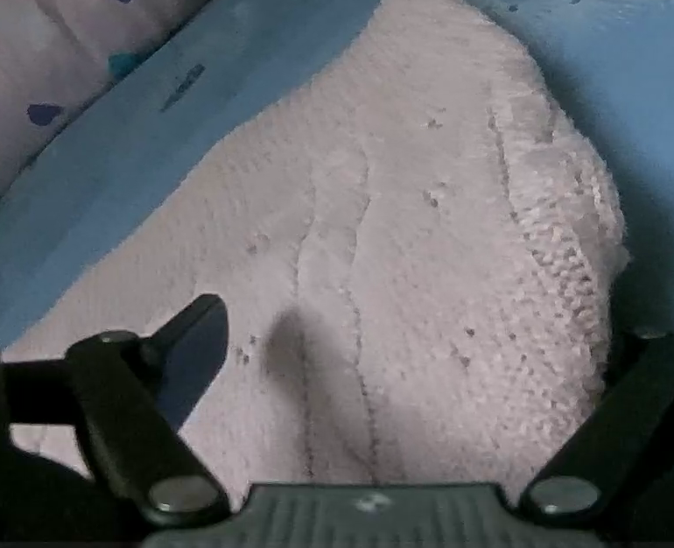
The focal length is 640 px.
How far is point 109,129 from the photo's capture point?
595 millimetres

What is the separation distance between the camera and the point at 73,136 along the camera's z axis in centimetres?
67.6

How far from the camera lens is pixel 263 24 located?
0.468 metres

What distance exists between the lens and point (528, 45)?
21.2 centimetres

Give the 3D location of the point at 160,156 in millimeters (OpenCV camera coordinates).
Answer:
(-124, -79, 438)

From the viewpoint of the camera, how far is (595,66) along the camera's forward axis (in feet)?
0.595

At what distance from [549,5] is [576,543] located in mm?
211

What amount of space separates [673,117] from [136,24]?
59.7cm

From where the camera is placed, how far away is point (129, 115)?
1.904 ft

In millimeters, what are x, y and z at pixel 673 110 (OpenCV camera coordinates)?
(89, -40, 151)

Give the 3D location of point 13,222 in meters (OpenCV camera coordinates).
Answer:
(-0.359, -0.043, 0.660)

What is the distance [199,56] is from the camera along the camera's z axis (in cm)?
54.8

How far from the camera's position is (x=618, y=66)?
0.174 meters

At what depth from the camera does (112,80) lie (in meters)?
0.671
